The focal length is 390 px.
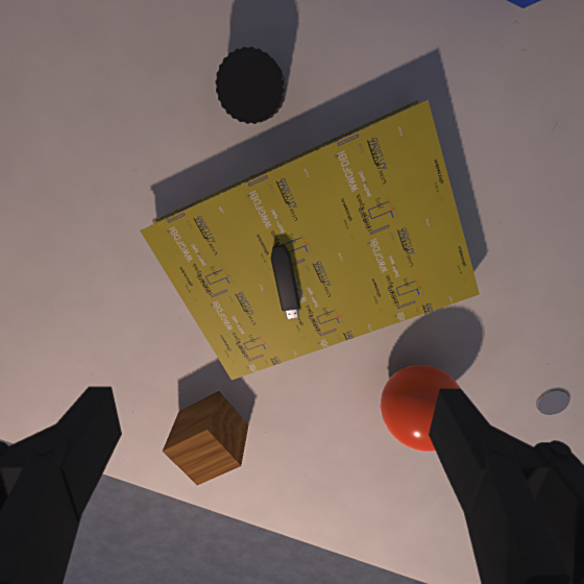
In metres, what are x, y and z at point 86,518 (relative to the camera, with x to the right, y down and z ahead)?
(-0.886, 0.975, 1.690)

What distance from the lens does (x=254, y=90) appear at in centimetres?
19.1

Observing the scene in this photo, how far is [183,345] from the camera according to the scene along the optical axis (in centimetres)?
28.9

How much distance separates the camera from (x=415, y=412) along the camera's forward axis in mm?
245

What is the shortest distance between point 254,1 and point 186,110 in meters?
0.064

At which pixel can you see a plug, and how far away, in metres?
(285, 281), 0.232 metres

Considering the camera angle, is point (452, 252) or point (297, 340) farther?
point (297, 340)

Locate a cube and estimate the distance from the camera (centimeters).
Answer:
[207,439], 27.3 centimeters

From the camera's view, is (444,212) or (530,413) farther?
(530,413)

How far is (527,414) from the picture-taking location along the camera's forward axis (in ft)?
1.002

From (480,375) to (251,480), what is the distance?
0.692 feet

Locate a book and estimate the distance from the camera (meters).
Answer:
(338, 238), 0.228 meters

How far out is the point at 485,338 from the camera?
0.278m

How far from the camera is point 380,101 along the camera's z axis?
0.216m

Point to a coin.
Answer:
[553, 402]

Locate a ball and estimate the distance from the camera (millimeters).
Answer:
[413, 404], 246 millimeters

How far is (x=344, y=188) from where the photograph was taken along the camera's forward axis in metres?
0.216

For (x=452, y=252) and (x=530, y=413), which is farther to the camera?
(x=530, y=413)

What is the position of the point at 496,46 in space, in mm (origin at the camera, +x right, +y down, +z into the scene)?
(106, -127, 203)

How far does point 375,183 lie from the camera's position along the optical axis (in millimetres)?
214

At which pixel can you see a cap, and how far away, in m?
[250,86], 0.190 m

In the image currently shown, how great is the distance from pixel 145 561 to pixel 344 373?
204.6 cm

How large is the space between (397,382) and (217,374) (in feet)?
0.435
